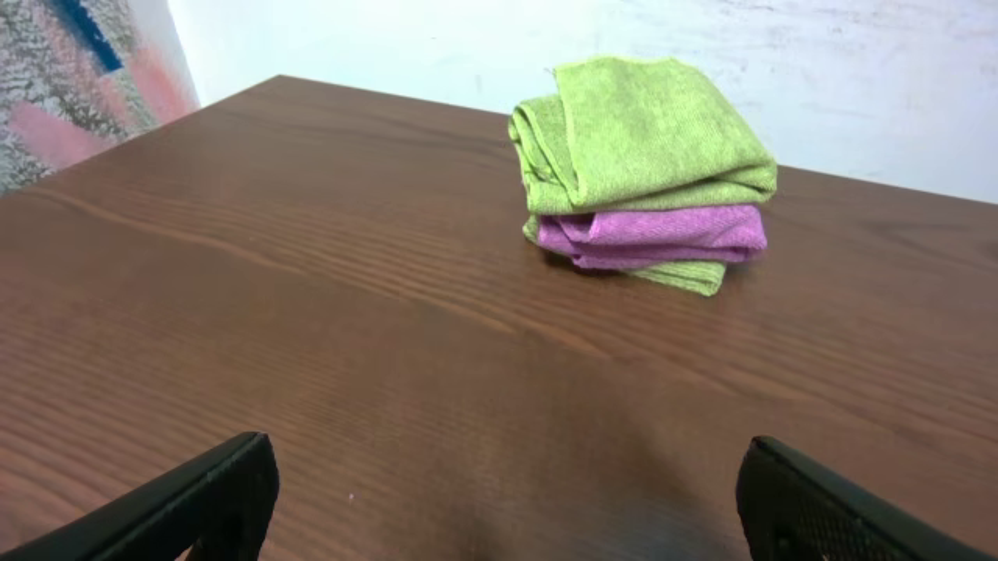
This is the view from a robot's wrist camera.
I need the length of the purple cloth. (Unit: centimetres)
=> Roughly 14.8 cm
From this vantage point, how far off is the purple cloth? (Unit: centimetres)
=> Roughly 32.1 cm
